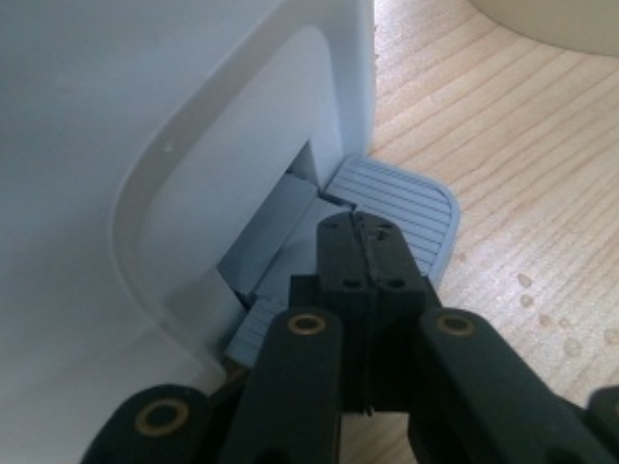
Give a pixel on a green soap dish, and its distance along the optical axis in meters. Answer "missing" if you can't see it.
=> missing
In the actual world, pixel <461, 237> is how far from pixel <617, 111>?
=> Around 0.068 meters.
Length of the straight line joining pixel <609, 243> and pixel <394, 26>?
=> Around 0.116 meters.
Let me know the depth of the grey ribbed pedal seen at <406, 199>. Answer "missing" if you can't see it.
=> Around 0.125 meters.
